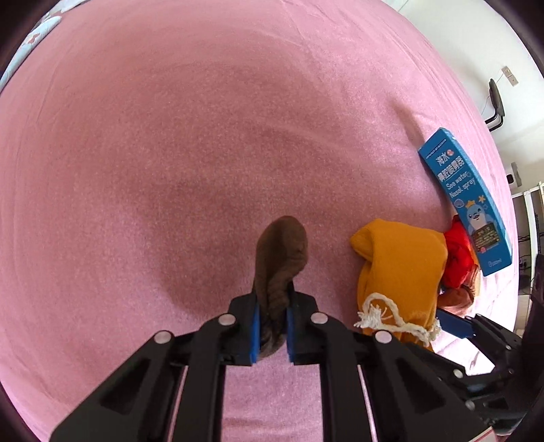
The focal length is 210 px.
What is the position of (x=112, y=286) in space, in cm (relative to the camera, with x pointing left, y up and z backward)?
(10.1, -3.7, -10.0)

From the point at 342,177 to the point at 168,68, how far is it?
17.9cm

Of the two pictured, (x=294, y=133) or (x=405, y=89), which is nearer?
(x=294, y=133)

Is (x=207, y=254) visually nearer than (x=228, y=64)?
Yes

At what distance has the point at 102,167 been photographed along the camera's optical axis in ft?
0.35

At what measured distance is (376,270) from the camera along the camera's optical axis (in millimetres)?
105

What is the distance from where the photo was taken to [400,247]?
0.10m

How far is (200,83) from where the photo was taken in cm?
13.1

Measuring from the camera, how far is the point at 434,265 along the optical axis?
101 millimetres

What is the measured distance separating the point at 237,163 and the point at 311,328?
10.5cm

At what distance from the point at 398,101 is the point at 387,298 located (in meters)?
0.24

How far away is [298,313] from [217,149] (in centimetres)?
11.0

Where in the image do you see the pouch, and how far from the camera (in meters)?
[401,268], 0.101 meters

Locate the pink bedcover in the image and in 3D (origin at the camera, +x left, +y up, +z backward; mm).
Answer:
(169, 135), at (71, 64, -121)

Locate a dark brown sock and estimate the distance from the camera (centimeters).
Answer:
[282, 248], 9.6 centimeters

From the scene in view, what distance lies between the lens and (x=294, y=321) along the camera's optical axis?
0.08m

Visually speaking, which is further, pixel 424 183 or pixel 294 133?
pixel 424 183

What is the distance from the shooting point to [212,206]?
122mm

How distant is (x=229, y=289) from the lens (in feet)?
0.39

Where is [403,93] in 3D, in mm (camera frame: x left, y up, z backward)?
(-180, 185, -199)
